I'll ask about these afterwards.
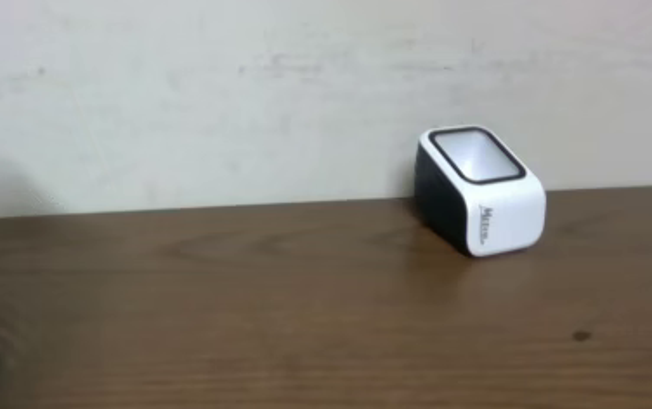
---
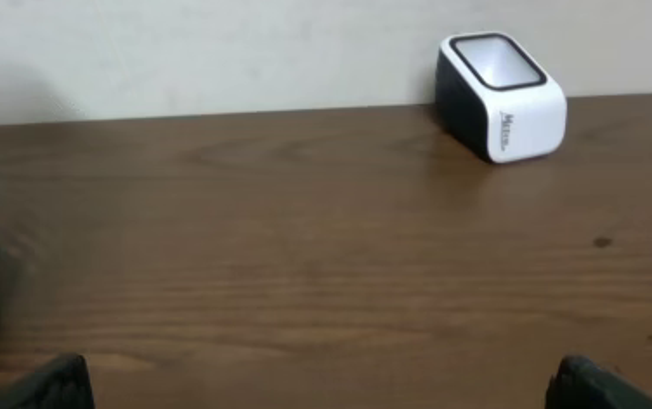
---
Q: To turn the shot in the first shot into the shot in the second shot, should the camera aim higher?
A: no
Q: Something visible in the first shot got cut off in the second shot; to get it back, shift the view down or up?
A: up
